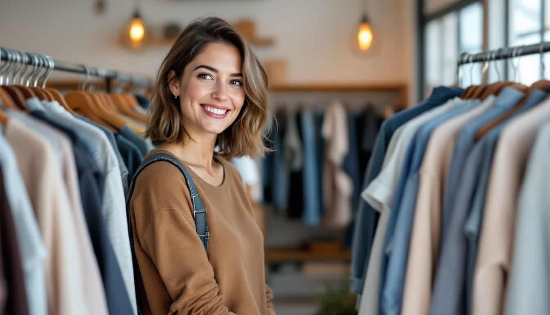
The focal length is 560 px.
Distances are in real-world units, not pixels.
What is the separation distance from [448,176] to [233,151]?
29.4 inches

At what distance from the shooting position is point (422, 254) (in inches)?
52.7

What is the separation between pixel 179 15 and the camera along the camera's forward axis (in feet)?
16.4

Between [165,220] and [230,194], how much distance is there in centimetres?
34

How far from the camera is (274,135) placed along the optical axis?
173 inches

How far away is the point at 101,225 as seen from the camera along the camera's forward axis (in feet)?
3.79

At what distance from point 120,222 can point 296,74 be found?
12.9 feet

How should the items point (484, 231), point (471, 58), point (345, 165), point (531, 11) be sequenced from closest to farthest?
point (484, 231) → point (471, 58) → point (531, 11) → point (345, 165)

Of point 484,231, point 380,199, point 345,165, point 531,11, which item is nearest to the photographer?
point 484,231

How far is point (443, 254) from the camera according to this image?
1283mm

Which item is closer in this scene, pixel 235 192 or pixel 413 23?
pixel 235 192

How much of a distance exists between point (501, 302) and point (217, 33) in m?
0.99

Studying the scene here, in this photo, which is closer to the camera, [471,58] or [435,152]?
[435,152]

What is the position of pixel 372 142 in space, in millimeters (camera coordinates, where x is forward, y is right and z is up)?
(4469, 784, 120)

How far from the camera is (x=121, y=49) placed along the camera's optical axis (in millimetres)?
5023

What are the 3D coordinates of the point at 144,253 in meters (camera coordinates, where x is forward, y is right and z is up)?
(1.36, -0.32, -0.24)

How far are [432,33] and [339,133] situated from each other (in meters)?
1.11

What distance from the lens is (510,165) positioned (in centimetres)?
120

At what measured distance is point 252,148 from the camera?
1.85 metres

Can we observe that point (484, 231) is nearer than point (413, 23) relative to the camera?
Yes

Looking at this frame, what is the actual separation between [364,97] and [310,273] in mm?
1669

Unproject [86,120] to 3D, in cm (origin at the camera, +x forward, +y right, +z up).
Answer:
(153, -52, 10)

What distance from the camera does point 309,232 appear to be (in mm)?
5188
